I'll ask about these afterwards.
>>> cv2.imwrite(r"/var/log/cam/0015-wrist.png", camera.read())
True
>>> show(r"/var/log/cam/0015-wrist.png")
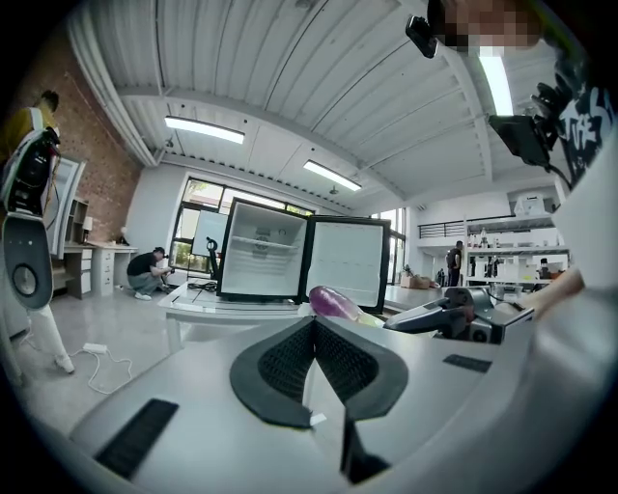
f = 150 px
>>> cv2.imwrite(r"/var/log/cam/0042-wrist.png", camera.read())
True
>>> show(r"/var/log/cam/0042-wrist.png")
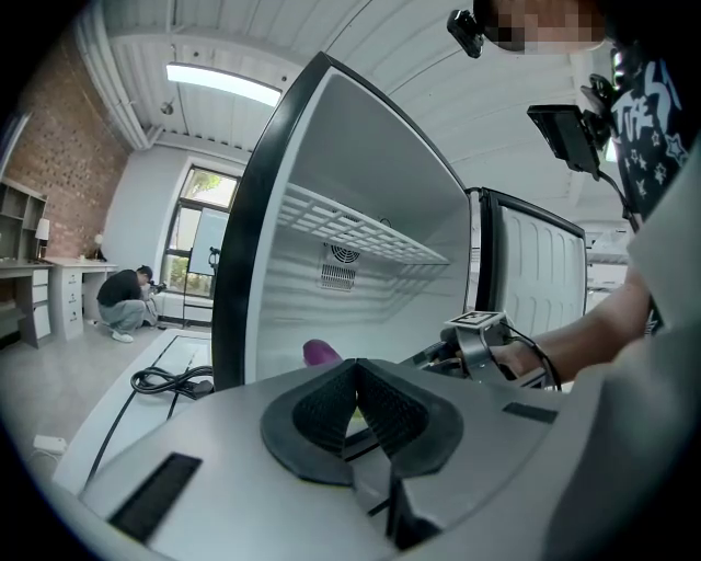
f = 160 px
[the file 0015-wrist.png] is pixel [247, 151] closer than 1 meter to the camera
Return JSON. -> {"estimate": false}
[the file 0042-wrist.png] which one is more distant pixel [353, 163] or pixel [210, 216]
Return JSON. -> {"estimate": "pixel [210, 216]"}
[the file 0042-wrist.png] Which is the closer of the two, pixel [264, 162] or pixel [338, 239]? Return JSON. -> {"estimate": "pixel [264, 162]"}
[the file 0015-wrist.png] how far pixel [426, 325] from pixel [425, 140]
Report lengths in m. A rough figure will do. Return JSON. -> {"estimate_m": 2.7}
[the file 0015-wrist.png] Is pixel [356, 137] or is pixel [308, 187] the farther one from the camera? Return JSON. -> {"estimate": "pixel [308, 187]"}
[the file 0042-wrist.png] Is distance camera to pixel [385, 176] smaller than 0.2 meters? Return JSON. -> {"estimate": false}
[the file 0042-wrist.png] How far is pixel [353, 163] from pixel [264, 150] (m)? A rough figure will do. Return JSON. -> {"estimate_m": 0.2}
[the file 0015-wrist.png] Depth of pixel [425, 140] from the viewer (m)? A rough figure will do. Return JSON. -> {"estimate_m": 1.5}
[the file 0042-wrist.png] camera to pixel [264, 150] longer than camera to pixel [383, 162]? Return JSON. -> {"estimate": false}
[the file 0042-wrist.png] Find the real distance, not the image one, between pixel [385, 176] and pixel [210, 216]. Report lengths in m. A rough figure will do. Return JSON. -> {"estimate_m": 2.6}
